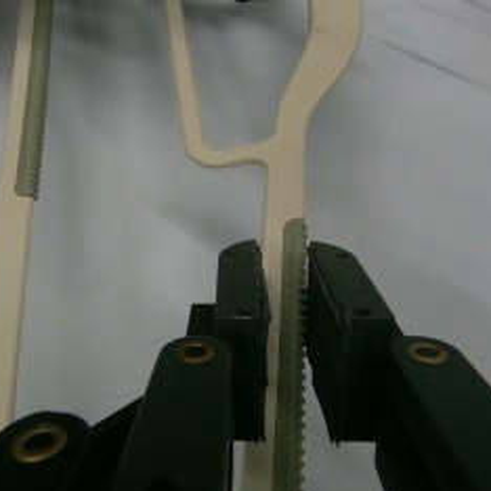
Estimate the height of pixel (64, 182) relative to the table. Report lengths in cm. 0.0
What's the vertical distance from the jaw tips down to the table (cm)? 4.1
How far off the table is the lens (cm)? 14.6
